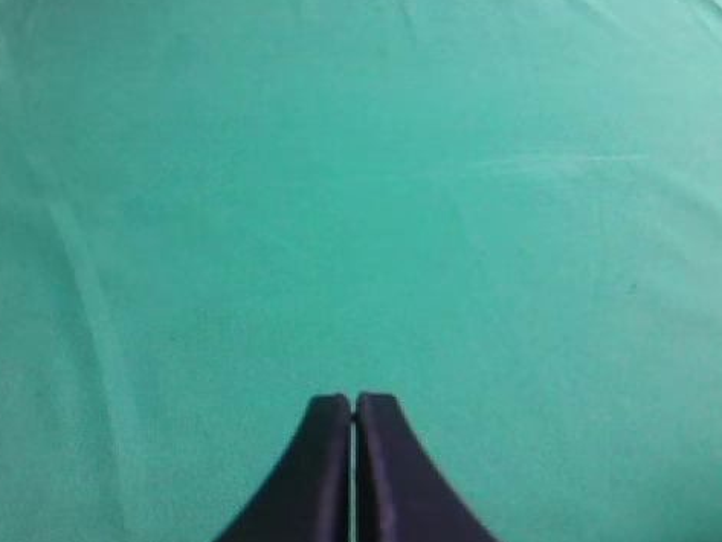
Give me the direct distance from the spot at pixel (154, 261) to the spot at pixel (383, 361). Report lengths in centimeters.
roughly 11.9cm
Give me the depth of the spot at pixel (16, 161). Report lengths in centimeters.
It's roughly 39.4cm from the lens.
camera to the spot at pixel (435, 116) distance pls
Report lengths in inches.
Close to 16.6in.
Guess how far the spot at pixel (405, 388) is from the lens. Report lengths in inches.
That's 11.4in.
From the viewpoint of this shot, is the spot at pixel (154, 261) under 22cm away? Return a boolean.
False
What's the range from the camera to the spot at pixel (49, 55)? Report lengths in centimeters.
It's roughly 47.3cm from the lens.
